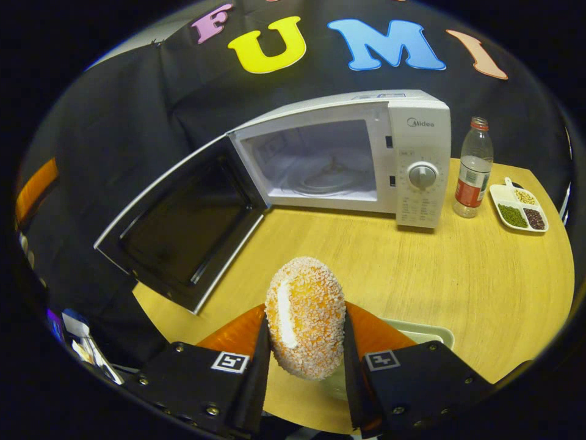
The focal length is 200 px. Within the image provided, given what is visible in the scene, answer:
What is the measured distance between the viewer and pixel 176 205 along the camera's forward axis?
29.0 cm

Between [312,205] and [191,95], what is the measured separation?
0.882 metres

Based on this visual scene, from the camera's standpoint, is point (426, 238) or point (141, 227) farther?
point (426, 238)

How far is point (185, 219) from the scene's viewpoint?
1.013 ft

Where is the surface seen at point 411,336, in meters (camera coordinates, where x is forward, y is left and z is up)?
(0.178, -0.152, -0.173)

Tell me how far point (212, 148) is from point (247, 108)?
525 millimetres

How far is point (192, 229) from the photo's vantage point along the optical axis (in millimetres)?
321

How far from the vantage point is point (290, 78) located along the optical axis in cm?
54.2

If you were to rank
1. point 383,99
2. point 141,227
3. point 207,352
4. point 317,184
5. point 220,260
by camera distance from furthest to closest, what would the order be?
point 317,184 > point 220,260 > point 141,227 > point 383,99 > point 207,352

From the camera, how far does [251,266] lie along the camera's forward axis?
371mm

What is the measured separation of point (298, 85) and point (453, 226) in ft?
2.294

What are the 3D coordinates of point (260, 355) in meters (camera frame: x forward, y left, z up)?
(0.072, 0.017, -0.073)

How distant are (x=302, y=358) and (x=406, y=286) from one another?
0.227 metres

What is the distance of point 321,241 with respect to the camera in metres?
0.369

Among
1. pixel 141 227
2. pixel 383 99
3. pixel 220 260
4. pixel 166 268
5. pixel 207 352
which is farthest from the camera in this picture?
pixel 220 260

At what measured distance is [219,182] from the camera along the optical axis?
14.22 inches

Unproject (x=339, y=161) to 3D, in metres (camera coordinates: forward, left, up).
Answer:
(0.461, -0.115, 0.166)

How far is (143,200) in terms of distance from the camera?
238 mm

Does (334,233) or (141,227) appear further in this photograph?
(334,233)

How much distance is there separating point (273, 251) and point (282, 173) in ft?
0.724

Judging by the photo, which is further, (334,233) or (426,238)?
(334,233)

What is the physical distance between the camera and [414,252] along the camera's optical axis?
28.0 cm

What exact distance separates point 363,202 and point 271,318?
1.019 ft
